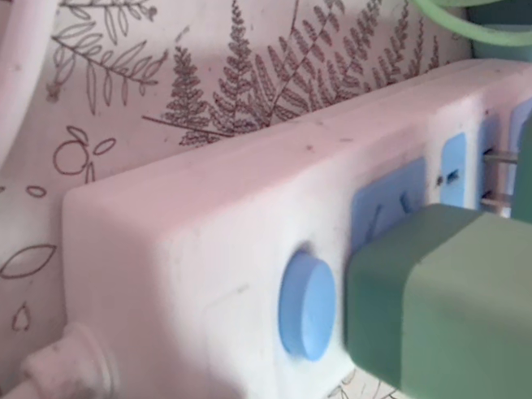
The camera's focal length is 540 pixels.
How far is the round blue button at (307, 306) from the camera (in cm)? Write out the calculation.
Physical size: about 1.8 cm
Opposite edges: (307, 253), (307, 358)
Apparent size = 358 - 253 = 105 px
Distance = focal length * physical size / apparent size = 540 * 1.8 / 105 = 9.3 cm
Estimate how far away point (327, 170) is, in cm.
10.3
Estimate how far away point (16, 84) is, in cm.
8.3
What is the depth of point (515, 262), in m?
0.105
